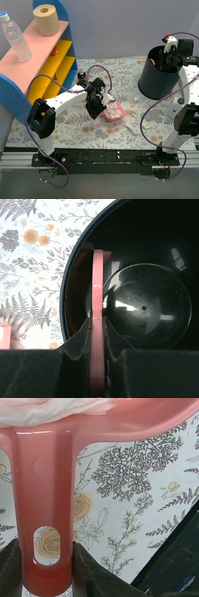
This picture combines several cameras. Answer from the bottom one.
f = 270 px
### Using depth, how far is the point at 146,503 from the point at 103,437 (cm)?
15.9 centimeters.

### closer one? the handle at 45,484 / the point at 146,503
The handle at 45,484.

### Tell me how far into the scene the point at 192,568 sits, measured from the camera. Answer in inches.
13.4 inches.

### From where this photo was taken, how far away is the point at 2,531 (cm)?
21.9 centimeters.

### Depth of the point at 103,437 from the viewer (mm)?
106 millimeters.

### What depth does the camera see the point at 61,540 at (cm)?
12.3 centimeters.

